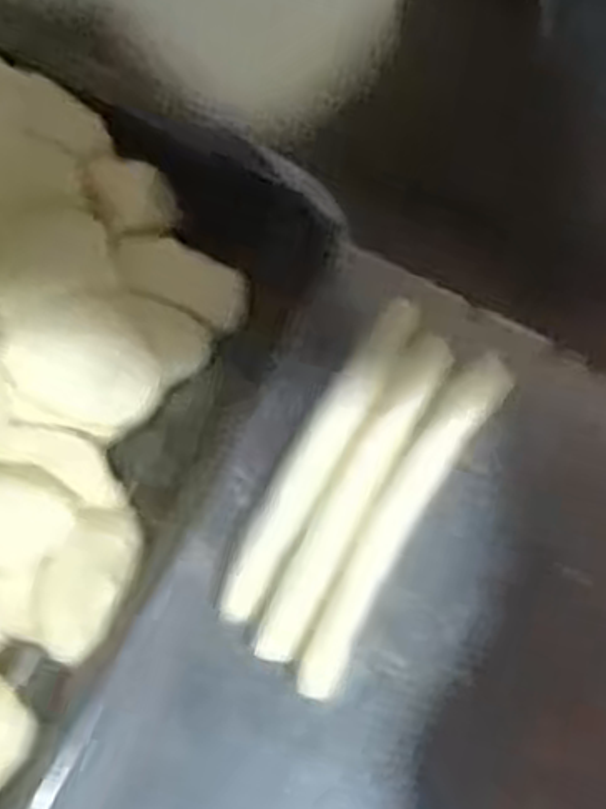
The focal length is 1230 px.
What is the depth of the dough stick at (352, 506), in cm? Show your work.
Edge pixels: (433, 336), (261, 658)
Physical span ≈ 16.0 cm
Apparent span = √((433 − 261)² + (658 − 336)²) = 365 px
Depth = focal length × physical span / apparent span = 1230 × 16.0 / 365 = 53.9 cm
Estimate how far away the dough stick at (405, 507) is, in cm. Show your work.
Edge pixels: (494, 356), (299, 691)
Physical span ≈ 17.0 cm
Apparent span = √((494 − 299)² + (691 − 356)²) = 388 px
Depth = focal length × physical span / apparent span = 1230 × 17.0 / 388 = 53.9 cm
